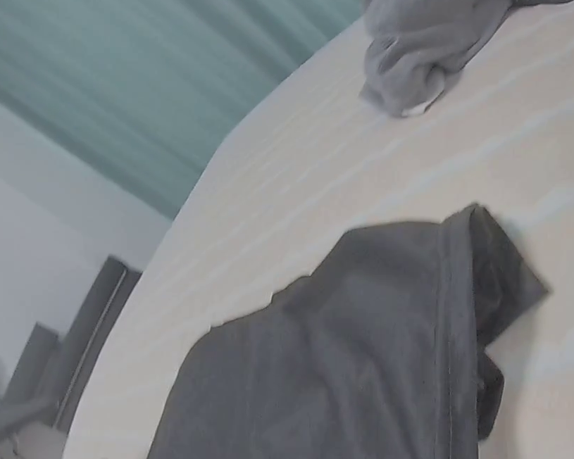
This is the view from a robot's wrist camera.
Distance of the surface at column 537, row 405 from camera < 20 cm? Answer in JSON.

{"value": true}

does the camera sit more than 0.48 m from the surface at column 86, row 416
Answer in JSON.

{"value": true}

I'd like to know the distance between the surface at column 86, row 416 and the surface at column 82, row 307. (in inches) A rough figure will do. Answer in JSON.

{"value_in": 69}

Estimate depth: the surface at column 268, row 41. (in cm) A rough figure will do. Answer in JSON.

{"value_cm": 167}

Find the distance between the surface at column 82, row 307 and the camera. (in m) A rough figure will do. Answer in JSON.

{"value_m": 2.32}

